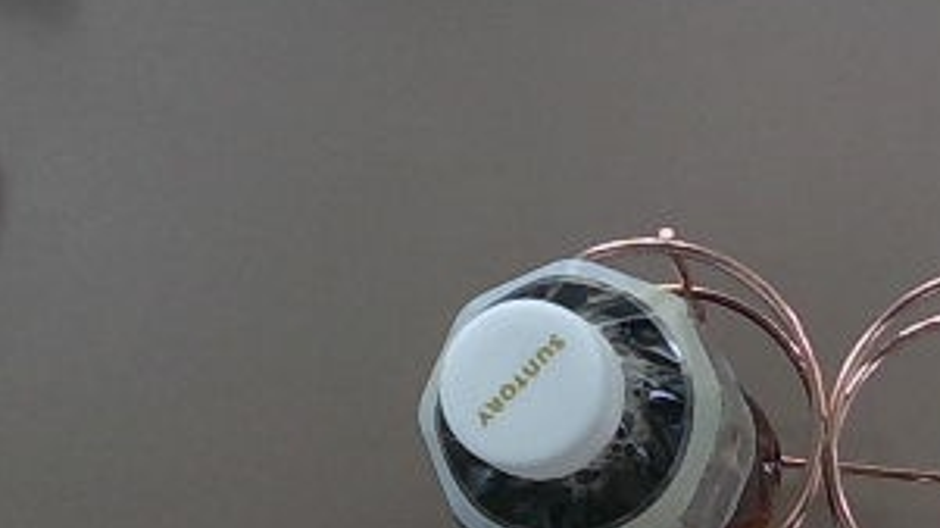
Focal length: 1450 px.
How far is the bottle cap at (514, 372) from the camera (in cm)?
29.2
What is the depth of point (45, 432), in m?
0.505
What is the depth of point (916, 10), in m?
0.558
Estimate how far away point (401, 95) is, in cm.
54.6
